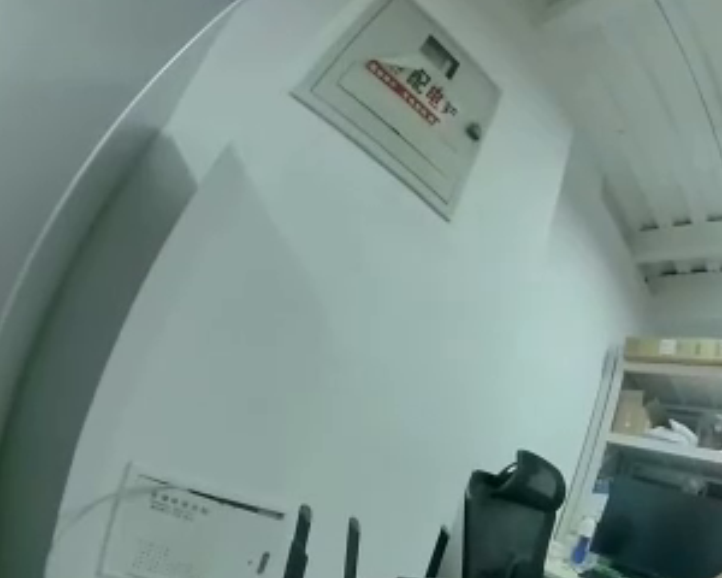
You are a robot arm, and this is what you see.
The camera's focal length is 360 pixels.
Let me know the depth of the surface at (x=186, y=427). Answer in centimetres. Close to 57.6 centimetres.
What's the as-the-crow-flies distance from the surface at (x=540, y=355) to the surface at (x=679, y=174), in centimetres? My estimate is 145.4 centimetres.
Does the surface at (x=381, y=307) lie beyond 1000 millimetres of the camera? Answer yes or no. No
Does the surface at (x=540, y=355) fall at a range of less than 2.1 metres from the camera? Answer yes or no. Yes
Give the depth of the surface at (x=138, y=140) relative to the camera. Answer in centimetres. It's about 58.9 centimetres away.
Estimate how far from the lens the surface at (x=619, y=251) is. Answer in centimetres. 204.0 centimetres, roughly.
